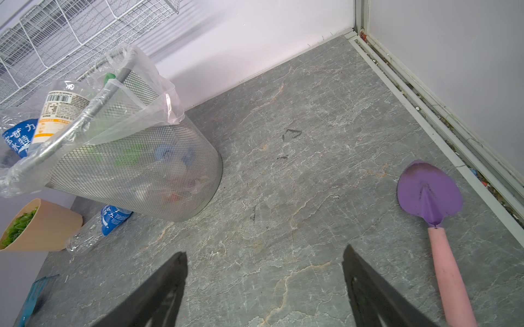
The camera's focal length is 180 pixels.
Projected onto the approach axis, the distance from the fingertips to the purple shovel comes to 6.0 in.
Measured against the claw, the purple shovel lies right.
